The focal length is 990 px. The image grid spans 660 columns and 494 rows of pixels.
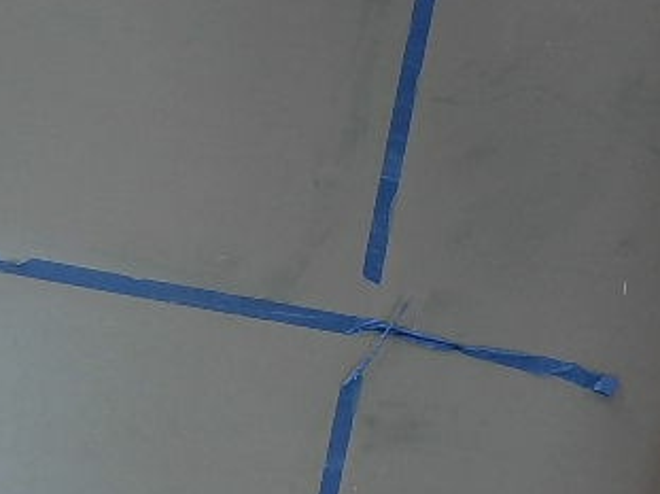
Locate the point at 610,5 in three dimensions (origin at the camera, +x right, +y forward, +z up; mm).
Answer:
(137, 516, 118)

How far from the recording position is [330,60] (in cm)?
50.3

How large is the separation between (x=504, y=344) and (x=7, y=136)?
10.70 inches

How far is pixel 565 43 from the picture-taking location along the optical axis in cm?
51.4

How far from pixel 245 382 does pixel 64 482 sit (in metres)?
0.107

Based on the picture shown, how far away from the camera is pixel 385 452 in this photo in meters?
0.505

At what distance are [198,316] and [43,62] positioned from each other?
14.8 cm

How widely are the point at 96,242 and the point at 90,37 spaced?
3.99 inches

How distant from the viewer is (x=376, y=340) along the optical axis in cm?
50.5

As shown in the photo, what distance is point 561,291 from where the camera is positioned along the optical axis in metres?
0.514

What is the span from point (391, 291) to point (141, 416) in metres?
0.143

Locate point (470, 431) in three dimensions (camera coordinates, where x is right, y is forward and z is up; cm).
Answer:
(7.2, 50.9, -9.5)

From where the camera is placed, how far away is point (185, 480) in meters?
0.495

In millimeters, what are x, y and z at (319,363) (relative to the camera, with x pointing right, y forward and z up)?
(-5, 502, -60)

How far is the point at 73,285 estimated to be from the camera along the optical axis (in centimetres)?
49.0

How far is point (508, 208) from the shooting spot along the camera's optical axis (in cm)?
51.1

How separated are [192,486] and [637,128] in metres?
0.289

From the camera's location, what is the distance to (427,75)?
0.507 meters
